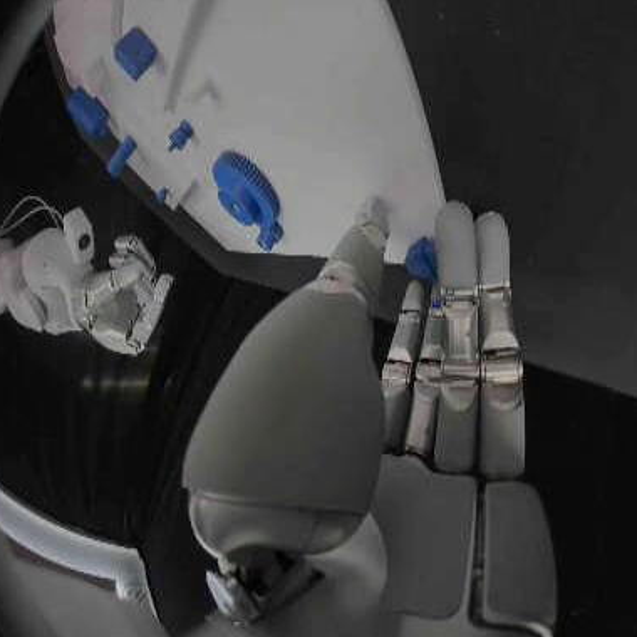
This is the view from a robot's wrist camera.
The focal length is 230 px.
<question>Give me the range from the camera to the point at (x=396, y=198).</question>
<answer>About 10.6cm</answer>
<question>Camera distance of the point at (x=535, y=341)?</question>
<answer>About 11.8cm</answer>
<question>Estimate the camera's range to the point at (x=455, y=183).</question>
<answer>About 8.2cm</answer>
